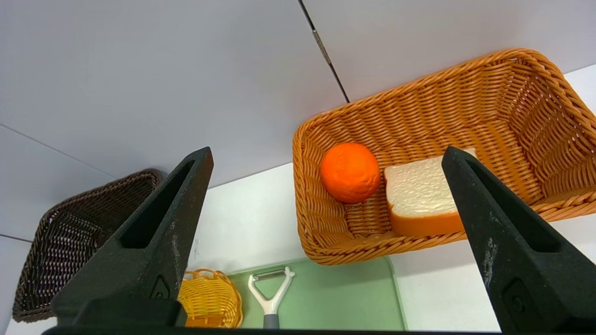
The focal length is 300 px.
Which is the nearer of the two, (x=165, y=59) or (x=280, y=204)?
(x=165, y=59)

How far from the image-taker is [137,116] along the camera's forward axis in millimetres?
395

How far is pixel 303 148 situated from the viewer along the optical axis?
0.404m

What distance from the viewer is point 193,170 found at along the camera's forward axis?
10.7cm

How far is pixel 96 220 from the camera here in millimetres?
600

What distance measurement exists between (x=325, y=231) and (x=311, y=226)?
0.99 inches

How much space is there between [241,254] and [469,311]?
1.019 feet

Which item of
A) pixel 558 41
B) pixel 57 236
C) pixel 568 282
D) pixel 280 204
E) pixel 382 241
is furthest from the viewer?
pixel 57 236

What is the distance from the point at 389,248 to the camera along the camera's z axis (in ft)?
0.962

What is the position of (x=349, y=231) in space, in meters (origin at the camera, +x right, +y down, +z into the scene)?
(0.065, 0.079, 0.399)

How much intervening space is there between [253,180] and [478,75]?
14.33 inches

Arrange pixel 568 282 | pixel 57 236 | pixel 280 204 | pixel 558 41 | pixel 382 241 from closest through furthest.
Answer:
pixel 568 282 → pixel 382 241 → pixel 558 41 → pixel 280 204 → pixel 57 236

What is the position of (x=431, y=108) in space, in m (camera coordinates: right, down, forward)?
(0.166, -0.080, 0.383)

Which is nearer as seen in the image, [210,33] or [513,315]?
[513,315]

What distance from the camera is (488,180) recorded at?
0.102 metres

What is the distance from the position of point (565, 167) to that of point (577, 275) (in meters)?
0.301

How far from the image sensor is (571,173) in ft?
0.943

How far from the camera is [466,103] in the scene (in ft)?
1.234

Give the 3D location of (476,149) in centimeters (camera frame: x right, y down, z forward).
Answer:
(22.1, -2.8, 37.8)

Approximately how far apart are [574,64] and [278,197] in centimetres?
43.4

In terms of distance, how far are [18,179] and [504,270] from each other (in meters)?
0.677

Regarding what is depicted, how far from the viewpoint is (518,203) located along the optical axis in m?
0.091

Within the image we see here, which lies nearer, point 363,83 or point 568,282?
point 568,282
